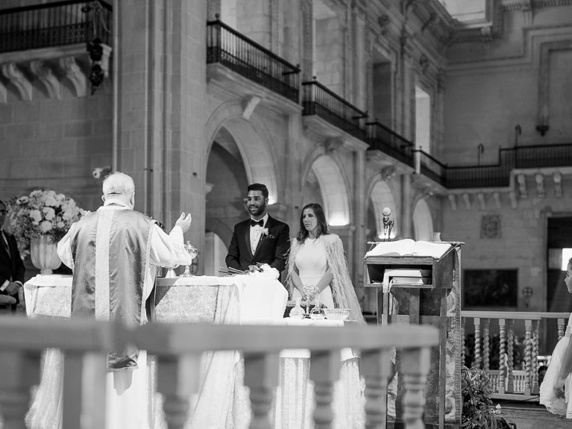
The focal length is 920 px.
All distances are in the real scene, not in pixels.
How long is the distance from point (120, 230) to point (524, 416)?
395 cm

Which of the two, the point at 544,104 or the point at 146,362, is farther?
the point at 544,104

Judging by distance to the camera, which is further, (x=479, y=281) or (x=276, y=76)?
(x=479, y=281)

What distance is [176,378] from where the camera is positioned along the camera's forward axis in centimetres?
170

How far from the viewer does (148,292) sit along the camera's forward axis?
5778 mm

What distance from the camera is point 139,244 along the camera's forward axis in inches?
223

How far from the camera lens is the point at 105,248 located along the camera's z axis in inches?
222

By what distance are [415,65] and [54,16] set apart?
555 inches

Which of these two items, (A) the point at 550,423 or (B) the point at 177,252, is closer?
(B) the point at 177,252

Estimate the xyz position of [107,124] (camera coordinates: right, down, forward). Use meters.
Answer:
(-2.41, -1.21, 12.28)

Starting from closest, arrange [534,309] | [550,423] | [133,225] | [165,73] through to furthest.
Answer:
[133,225] < [550,423] < [165,73] < [534,309]

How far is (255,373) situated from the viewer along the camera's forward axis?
194cm

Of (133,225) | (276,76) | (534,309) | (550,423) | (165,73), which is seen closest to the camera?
(133,225)

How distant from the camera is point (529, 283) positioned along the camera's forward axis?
26.2 metres

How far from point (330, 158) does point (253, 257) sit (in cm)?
1151

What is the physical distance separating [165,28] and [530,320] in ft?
20.3

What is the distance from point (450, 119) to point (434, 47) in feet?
7.85

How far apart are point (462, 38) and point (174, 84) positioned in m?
17.5

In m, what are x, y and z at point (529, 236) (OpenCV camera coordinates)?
(6.89, 0.63, 26.31)

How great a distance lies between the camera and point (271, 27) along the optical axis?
16274 millimetres

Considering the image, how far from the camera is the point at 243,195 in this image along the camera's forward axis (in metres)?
17.6

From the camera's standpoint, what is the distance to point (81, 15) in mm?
12753

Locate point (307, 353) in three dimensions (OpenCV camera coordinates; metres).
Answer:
(0.13, 0.83, 5.48)
